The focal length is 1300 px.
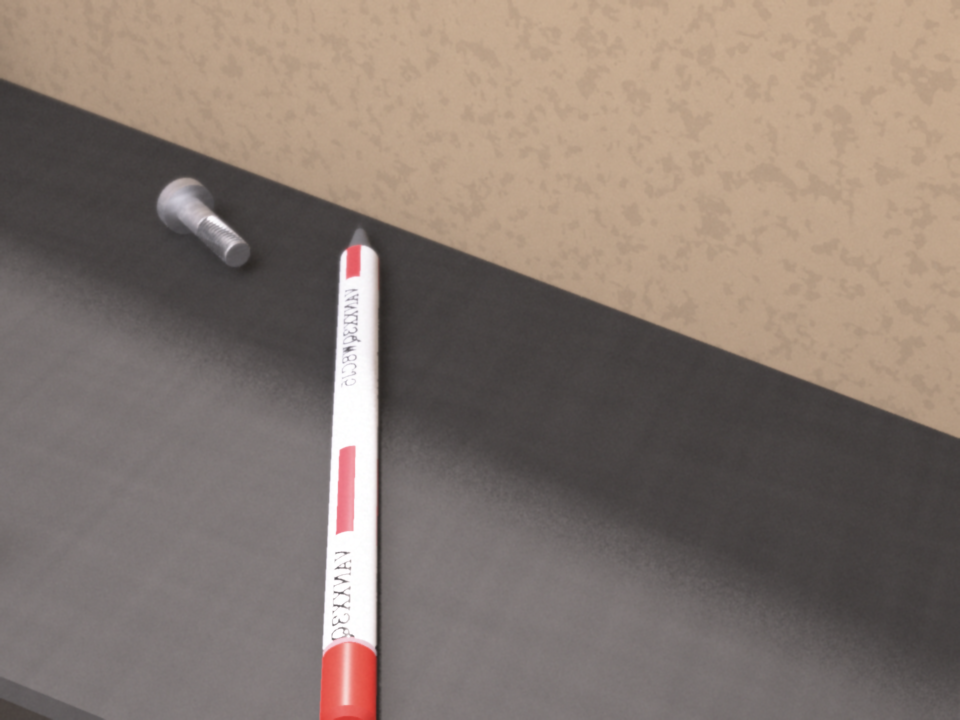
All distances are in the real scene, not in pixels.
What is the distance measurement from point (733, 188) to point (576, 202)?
0.03 meters

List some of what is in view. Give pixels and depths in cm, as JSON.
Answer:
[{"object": "pen", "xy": [353, 496], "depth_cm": 20.4}]

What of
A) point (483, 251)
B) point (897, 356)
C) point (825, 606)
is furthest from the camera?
point (483, 251)

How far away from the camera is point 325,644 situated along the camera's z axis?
18.4 centimetres

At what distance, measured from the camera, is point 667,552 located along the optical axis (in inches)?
8.05

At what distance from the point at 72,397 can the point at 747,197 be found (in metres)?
0.12

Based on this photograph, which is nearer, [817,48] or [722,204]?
[817,48]

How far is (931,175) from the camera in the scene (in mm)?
201

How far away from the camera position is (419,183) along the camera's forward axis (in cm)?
26.7

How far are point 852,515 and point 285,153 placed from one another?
0.479ft

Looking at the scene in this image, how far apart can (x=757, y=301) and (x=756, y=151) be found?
30 millimetres

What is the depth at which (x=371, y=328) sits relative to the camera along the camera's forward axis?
24.0cm

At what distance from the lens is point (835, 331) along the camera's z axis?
227mm

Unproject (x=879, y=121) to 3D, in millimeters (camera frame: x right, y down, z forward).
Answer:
(62, -37, 201)

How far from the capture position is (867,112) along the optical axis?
202 millimetres

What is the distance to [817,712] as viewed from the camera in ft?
0.59

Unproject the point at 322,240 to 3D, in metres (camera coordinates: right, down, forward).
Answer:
(-0.033, -0.025, 0.274)

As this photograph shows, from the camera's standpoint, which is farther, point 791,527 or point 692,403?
point 692,403
